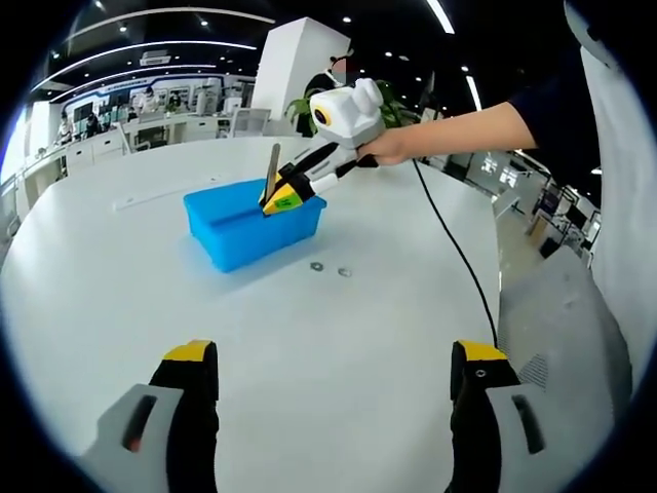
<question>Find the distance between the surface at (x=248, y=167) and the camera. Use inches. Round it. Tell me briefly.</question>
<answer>The camera is separated from the surface at (x=248, y=167) by 21 inches.</answer>
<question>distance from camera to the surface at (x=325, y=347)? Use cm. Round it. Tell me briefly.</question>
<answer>Looking through the camera, the surface at (x=325, y=347) is about 17 centimeters away.</answer>
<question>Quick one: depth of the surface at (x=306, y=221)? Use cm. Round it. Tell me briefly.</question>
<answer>Looking through the camera, the surface at (x=306, y=221) is about 29 centimeters away.</answer>
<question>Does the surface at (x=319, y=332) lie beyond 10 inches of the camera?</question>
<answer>no</answer>
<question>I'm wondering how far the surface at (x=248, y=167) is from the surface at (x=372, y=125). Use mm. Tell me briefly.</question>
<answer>The straight-line distance between the surface at (x=372, y=125) and the surface at (x=248, y=167) is 413 millimeters.</answer>
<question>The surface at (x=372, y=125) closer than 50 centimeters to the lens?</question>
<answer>yes</answer>
